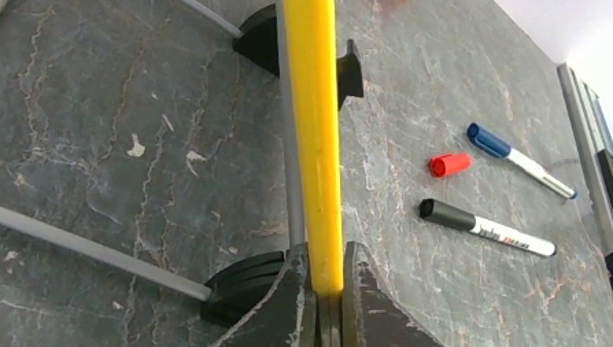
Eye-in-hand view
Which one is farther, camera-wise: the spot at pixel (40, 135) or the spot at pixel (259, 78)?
The spot at pixel (259, 78).
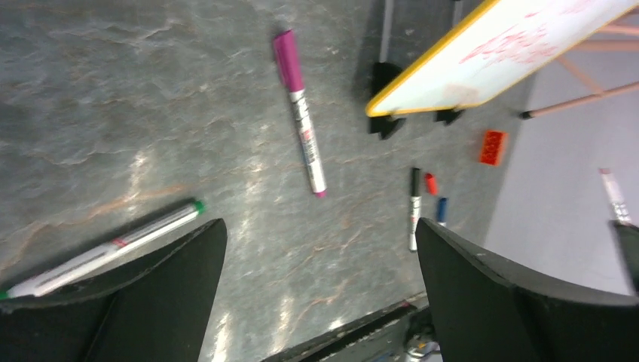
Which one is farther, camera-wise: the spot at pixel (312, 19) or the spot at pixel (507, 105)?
The spot at pixel (507, 105).
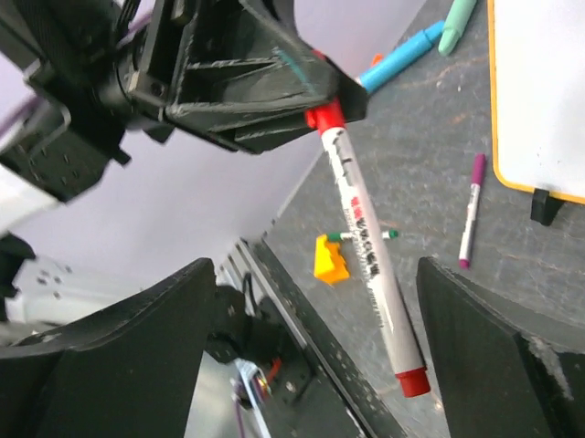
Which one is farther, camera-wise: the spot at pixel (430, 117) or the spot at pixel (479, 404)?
The spot at pixel (430, 117).
